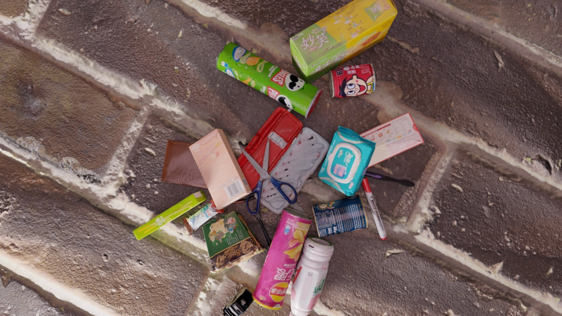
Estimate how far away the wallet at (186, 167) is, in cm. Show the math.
Edges: (161, 179), (206, 186)
True span across the view ≈ 10.6 cm
Span in pixels = sqrt((206 - 161)^2 + (186 - 179)^2) = 46 px
Focal length ≈ 400 px
Distance from the camera = focal length * true span / span in pixels = 400 * 10.6 / 46 = 92.2 cm
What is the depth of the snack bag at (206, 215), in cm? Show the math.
Edges: (188, 233), (223, 209)
True span across the view ≈ 9.8 cm
Span in pixels = sqrt((223 - 188)^2 + (233 - 209)^2) = 42 px
Distance from the camera = focal length * true span / span in pixels = 400 * 9.8 / 42 = 93.3 cm
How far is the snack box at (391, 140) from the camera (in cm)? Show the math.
Edges: (368, 166), (424, 140)
True span across the view ≈ 13.8 cm
Span in pixels = sqrt((424 - 368)^2 + (166 - 140)^2) = 62 px
Distance from the camera = focal length * true span / span in pixels = 400 * 13.8 / 62 = 89.0 cm
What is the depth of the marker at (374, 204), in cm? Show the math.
Edges: (363, 178), (384, 239)
True span across the view ≈ 14.7 cm
Span in pixels = sqrt((384 - 363)^2 + (239 - 178)^2) = 65 px
Distance from the camera = focal length * true span / span in pixels = 400 * 14.7 / 65 = 90.5 cm
